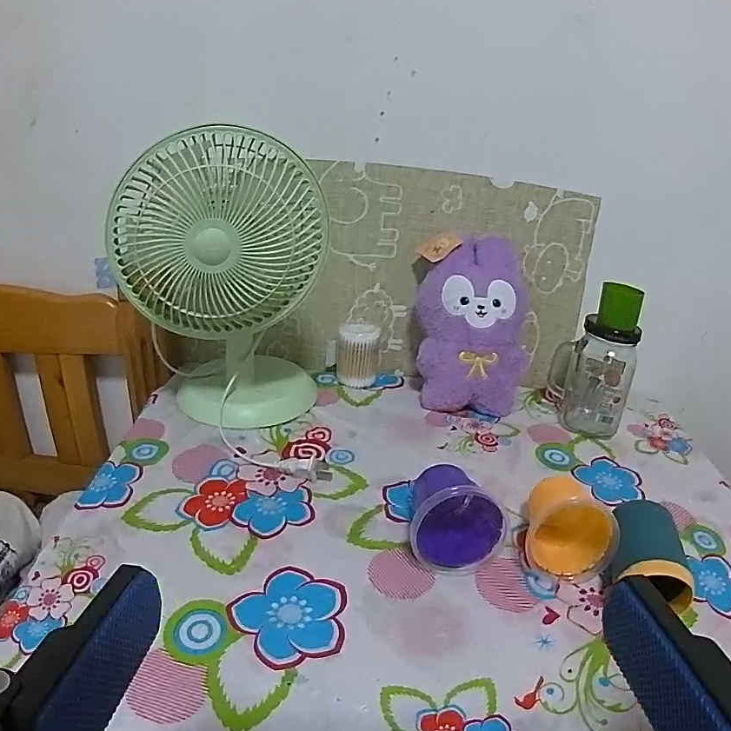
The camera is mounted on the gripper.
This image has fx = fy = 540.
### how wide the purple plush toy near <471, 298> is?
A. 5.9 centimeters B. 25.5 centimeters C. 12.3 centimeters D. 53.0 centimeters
C. 12.3 centimeters

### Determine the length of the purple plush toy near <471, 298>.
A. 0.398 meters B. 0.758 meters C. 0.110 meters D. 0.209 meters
D. 0.209 meters

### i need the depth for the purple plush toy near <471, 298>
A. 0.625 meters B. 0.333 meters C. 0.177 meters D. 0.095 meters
A. 0.625 meters

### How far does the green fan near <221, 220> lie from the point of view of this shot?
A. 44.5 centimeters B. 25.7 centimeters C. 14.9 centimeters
A. 44.5 centimeters

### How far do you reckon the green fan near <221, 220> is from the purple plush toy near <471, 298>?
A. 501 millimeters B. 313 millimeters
B. 313 millimeters

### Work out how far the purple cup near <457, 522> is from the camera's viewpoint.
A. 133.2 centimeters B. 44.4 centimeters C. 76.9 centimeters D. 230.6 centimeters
B. 44.4 centimeters

